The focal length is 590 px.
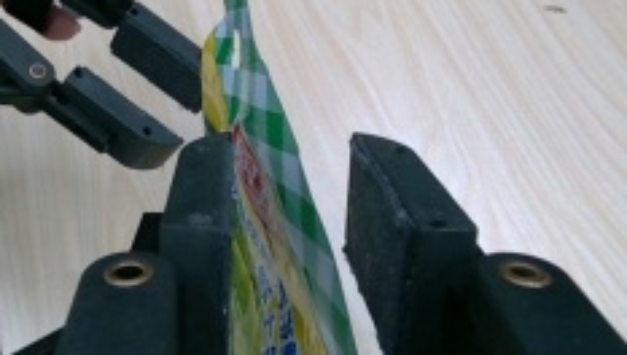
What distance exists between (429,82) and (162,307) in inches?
12.91

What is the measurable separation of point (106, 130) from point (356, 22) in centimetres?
24.7

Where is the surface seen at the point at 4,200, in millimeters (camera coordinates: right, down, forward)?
(-164, 12, 293)

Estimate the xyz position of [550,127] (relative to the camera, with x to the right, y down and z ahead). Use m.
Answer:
(0.139, -0.030, 0.365)

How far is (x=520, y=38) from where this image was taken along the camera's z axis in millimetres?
398

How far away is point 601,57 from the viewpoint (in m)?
0.40

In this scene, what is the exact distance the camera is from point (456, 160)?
0.34 m

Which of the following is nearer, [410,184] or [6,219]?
[410,184]

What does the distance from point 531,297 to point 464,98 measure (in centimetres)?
31.1

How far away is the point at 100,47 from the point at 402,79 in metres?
0.19

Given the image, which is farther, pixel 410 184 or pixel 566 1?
pixel 566 1

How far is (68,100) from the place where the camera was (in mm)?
172

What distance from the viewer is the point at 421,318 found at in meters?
0.08

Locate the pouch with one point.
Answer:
(265, 213)

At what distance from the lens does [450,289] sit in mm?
79

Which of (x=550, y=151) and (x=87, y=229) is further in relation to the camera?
(x=550, y=151)

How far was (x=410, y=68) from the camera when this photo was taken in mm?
374

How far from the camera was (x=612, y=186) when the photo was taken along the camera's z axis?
34.9 cm
